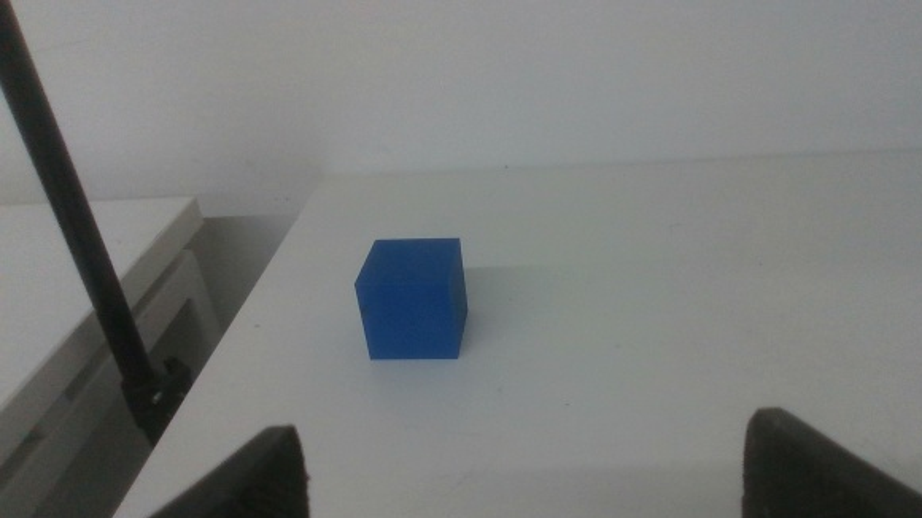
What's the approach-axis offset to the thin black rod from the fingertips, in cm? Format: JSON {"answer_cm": 28.1}
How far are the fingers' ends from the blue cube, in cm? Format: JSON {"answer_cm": 25.1}
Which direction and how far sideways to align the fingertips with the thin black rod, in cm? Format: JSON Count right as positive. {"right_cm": -25.3}
